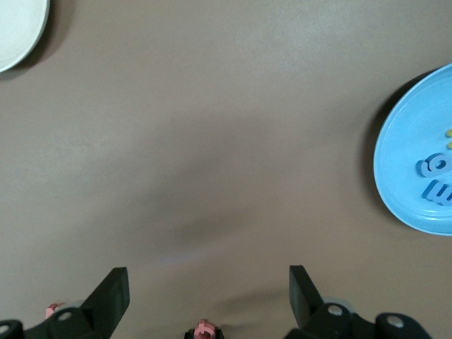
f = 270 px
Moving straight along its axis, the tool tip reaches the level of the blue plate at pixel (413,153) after 15.6 cm.
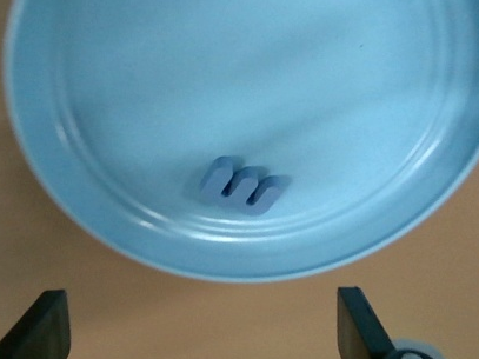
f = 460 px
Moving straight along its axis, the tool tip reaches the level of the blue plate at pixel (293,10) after 3.0 cm.
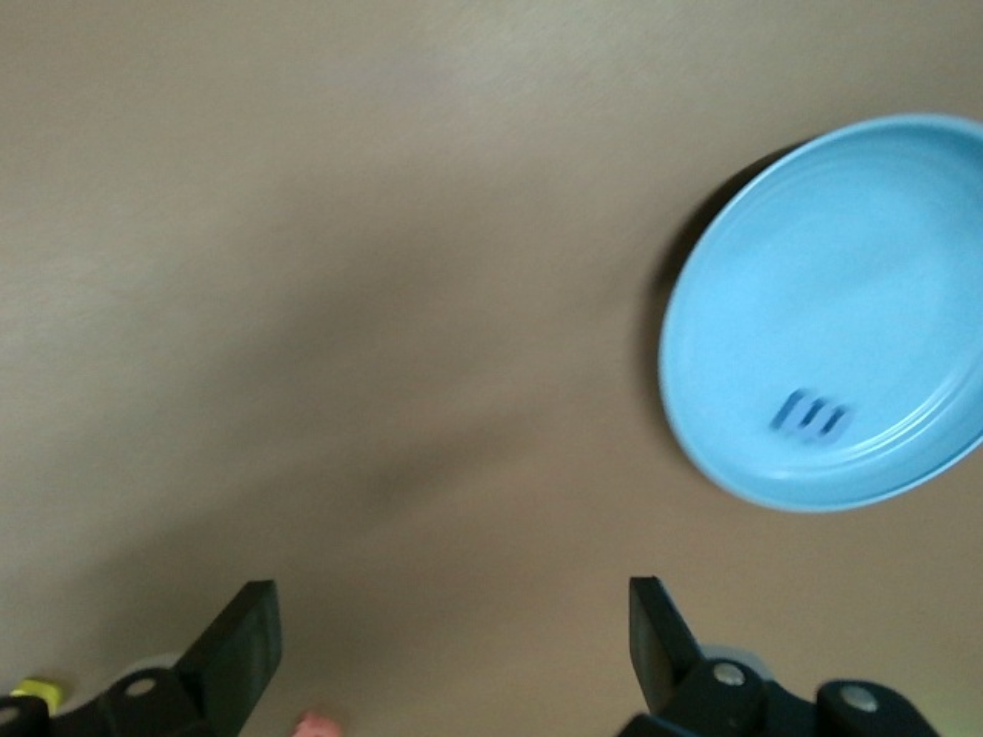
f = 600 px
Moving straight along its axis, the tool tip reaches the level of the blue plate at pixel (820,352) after 15.1 cm.
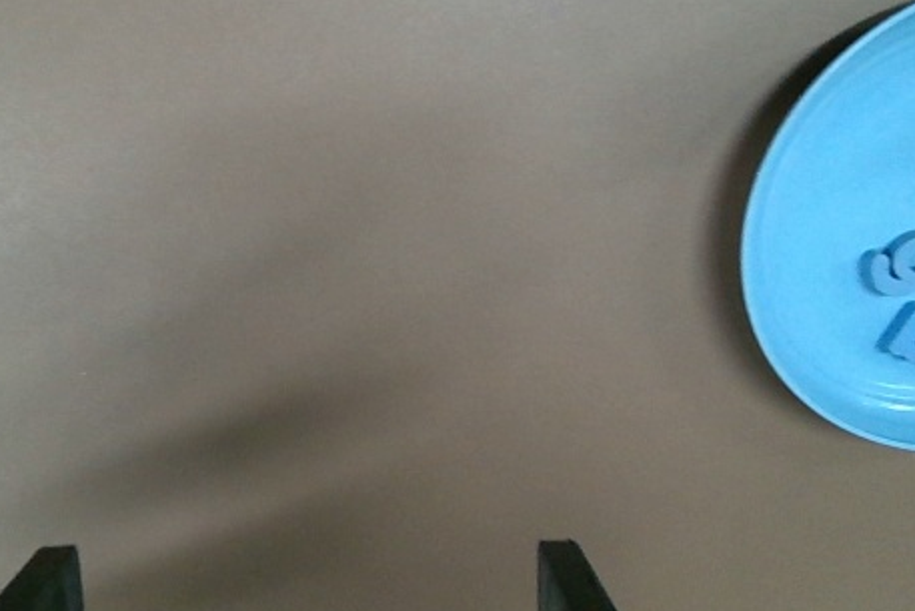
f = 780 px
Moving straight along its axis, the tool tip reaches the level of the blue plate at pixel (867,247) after 17.1 cm.
